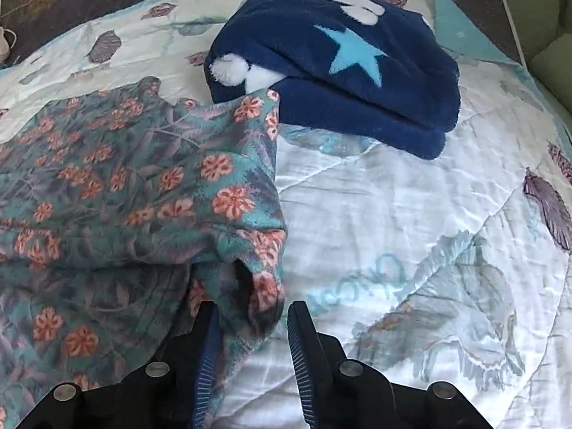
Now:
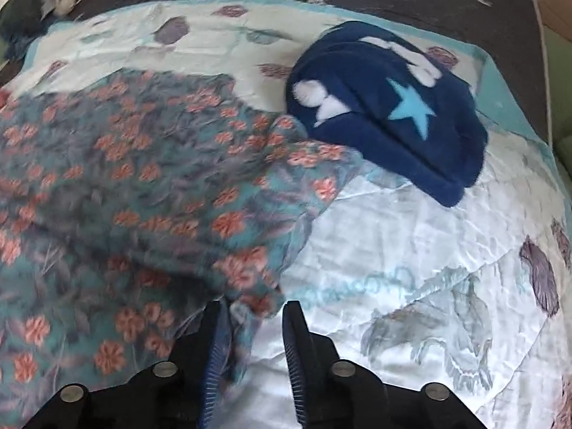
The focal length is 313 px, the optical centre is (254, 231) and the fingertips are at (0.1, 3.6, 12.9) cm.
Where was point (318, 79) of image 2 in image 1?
[234, 51]
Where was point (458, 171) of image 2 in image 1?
[434, 114]
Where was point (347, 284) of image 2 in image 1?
[315, 297]
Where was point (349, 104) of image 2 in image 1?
[280, 69]
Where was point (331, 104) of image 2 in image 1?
[258, 75]
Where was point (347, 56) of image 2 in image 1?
[263, 15]
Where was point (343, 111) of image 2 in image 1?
[275, 79]
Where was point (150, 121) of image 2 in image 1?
[75, 151]
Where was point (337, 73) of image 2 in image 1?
[253, 36]
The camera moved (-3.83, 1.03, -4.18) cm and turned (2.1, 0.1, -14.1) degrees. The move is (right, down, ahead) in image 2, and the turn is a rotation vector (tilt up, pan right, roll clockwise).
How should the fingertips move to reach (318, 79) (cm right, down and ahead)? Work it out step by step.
Same point in image 1: (234, 51)
Lens distortion: too large to triangulate
Depth ≈ 24.3 cm
Right of the camera ≈ 5.5 cm
Down from the camera ≈ -13.1 cm
From the fingertips = (right, down, depth) - fingertips = (5.5, -13.1, 24.3) - (0.1, 3.6, 12.9) = (5.4, -16.7, 11.4) cm
Would closing now pinch that exact spot? no
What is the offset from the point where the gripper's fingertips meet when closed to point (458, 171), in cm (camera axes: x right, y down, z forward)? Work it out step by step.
Same point in image 1: (434, 114)
Lens distortion: too large to triangulate
Depth ≈ 22.6 cm
Right of the camera ≈ 17.8 cm
Down from the camera ≈ -5.2 cm
From the fingertips = (right, down, depth) - fingertips = (17.8, -5.2, 22.6) - (0.1, 3.6, 12.9) = (17.7, -8.8, 9.7) cm
Would closing now pinch that exact spot? no
